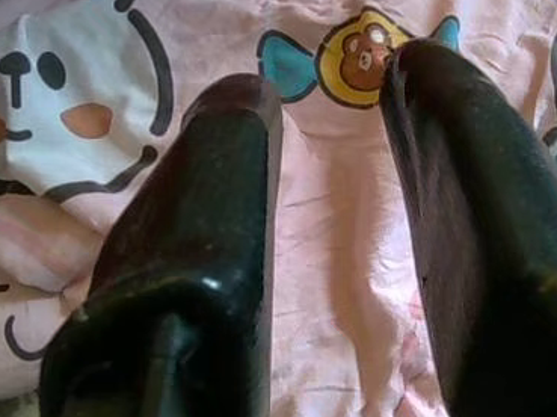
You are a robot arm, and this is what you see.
How far is point (8, 308) to point (172, 316)?
1: 32 cm
2: 17 cm
3: 60 cm
4: 9 cm
1
quick check: point (8, 308) or point (172, 316) closer to cam?
1: point (172, 316)
2: point (8, 308)
1
i need the depth for point (507, 33)
1: 25 cm
2: 39 cm
3: 10 cm
4: 16 cm
2
Need depth of point (237, 11) from the camera.
1: 40 cm
2: 19 cm
1
I want to know how far point (101, 130) is from the camera.
1: 38 cm
2: 59 cm
3: 24 cm
4: 15 cm
1
At what distance from the camera does point (509, 35) appear?
1: 39 cm
2: 19 cm
1
Please determine how far apart point (263, 0) and point (101, 130) are.
1: 24 cm
2: 42 cm
3: 14 cm
3
Estimate, in the real 3D scene, the distance from point (507, 33) to point (237, 11).
1: 80 cm
2: 18 cm
3: 168 cm
4: 38 cm
2
